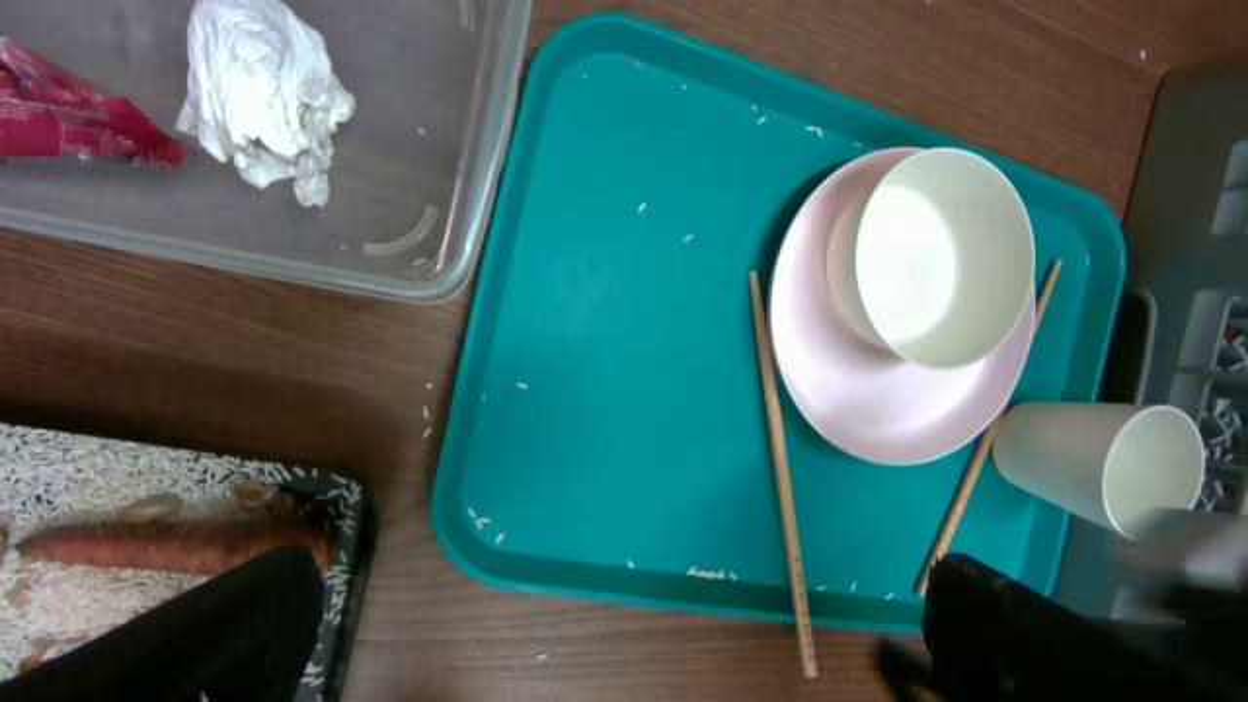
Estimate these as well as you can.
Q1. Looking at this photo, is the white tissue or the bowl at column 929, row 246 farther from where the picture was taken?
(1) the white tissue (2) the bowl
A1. (2)

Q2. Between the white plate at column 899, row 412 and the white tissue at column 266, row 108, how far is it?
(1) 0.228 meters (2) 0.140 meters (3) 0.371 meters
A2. (3)

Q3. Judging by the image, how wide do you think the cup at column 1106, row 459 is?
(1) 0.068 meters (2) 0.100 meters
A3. (1)

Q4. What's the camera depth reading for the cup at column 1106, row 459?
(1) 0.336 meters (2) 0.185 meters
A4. (1)

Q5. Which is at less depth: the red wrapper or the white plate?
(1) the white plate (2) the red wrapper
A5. (2)

